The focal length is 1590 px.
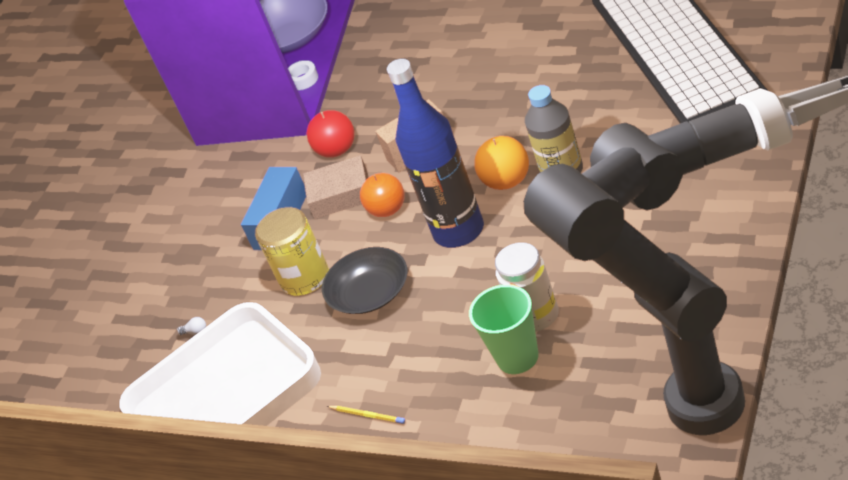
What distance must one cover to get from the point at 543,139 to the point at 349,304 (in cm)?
35.2

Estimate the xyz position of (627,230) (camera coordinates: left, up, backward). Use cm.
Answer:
(-21.1, 1.0, -164.8)

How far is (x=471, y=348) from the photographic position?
2.08m

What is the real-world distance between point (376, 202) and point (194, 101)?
0.39 metres

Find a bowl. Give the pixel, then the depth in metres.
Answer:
(364,280), 2.223 metres

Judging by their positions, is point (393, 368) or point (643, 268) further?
point (393, 368)

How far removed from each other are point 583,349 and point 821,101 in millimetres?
479

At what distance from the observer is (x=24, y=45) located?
9.525ft

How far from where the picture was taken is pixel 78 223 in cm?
249.5

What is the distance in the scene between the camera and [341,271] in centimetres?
223.1

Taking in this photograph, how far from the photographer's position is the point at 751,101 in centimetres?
174.0

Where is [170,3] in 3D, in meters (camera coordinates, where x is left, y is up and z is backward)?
(0.373, 0.348, -2.341)

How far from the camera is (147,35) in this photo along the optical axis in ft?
7.86

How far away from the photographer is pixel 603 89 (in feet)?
7.79

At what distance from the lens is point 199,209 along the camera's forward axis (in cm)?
243.8

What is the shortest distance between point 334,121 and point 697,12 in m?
0.57

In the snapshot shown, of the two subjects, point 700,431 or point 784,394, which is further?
point 784,394
